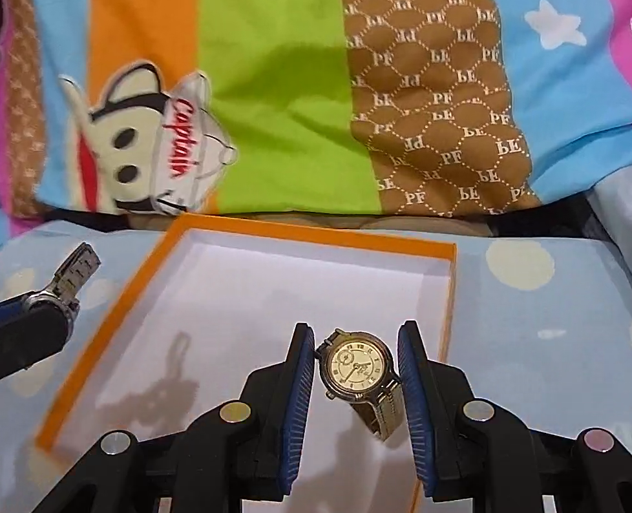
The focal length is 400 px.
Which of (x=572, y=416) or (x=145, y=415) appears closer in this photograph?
(x=572, y=416)

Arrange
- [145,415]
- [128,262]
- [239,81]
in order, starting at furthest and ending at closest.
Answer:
[239,81], [128,262], [145,415]

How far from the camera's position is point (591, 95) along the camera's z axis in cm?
27.1

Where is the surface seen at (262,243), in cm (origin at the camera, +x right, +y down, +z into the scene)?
(-3.9, -0.9, 29.0)

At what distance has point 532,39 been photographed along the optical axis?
0.291m

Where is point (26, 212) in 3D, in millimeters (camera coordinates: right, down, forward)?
(-405, -54, 448)

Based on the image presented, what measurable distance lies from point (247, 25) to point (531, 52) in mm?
264

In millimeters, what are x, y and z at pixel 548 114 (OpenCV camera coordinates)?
(189, -116, 274)

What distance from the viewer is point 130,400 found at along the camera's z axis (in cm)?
22.4

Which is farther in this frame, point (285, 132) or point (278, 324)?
point (285, 132)

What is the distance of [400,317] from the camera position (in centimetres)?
24.0

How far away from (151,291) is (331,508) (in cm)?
19.4

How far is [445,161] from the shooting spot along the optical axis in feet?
0.993

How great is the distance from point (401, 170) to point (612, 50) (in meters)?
0.260

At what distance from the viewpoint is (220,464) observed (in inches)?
2.63

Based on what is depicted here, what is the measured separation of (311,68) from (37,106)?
15.09 inches

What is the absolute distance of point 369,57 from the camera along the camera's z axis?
0.316 m

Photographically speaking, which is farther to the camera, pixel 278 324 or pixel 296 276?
pixel 296 276

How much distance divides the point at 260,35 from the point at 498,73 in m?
0.219

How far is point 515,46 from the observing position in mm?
296

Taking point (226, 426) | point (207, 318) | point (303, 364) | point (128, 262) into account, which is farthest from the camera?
point (128, 262)

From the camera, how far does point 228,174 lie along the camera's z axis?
1.240 feet

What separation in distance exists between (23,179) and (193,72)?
28.6cm
